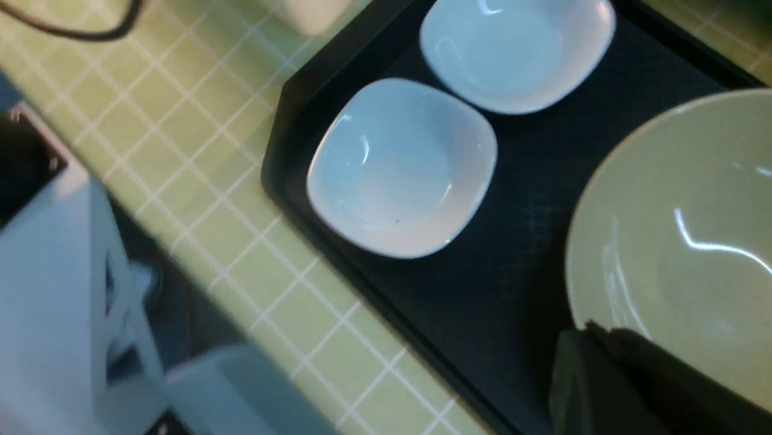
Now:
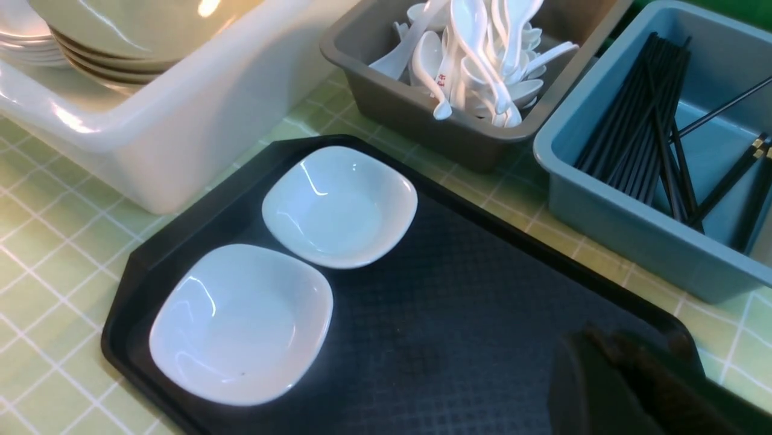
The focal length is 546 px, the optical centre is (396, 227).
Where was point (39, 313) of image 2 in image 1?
[202, 141]
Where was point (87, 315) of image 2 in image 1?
[245, 147]
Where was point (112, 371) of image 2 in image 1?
[273, 206]
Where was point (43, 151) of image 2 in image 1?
out of view
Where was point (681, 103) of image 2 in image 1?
out of view
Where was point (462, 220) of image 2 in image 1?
[666, 54]
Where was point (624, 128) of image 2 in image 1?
out of view
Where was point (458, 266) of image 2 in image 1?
[653, 116]
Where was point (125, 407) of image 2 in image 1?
[288, 242]
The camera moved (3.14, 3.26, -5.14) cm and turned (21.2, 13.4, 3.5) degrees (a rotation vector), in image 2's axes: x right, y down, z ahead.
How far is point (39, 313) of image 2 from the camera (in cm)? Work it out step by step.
Same point in image 1: (202, 141)
Lens distortion: small
Corrected for the turn = (202, 141) rotated by (-21.2, -13.4, -3.5) degrees = (37, 367)
Disparity in y = 367 − 313 = 54 px
Pixels from centre = 367 − 227 = 140 px
Depth = (focal length × move down − pixels from centre × move ahead) / disparity = (546 × 3.26 − 140 × (-5.14)) / 54 = (1779.96 − (-719.6)) / 54 = 2499.56 / 54 = 46.3 cm
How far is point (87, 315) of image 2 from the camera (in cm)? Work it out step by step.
Same point in image 1: (245, 147)
Lens distortion: small
Corrected for the turn = (245, 147) rotated by (-21.2, -13.4, -3.5) degrees = (91, 370)
Disparity in y = 370 − 315 = 55 px
Pixels from centre = 370 − 227 = 143 px
Depth = (focal length × move down − pixels from centre × move ahead) / disparity = (546 × 3.26 − 143 × (-5.14)) / 55 = (1779.96 − (-735.02)) / 55 = 2514.98 / 55 = 45.7 cm
